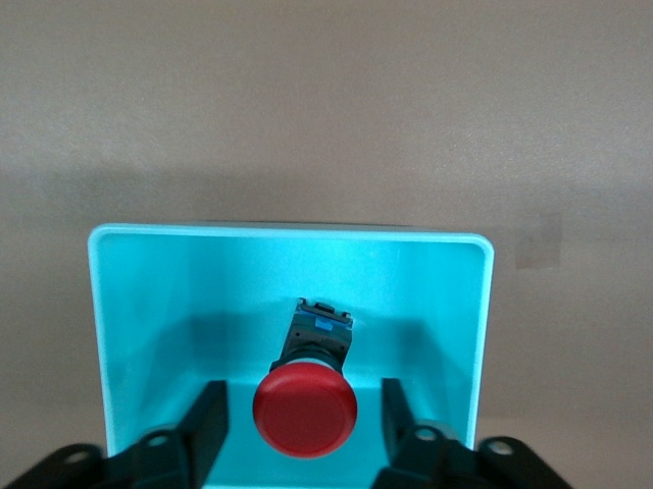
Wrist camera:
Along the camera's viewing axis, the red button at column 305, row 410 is 0.139 m out.
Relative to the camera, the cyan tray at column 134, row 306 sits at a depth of 0.160 m.
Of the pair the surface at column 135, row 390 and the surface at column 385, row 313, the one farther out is the surface at column 385, row 313.
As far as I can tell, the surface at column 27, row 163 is 0.203 m from the camera.
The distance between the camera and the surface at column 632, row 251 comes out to 0.208 m.
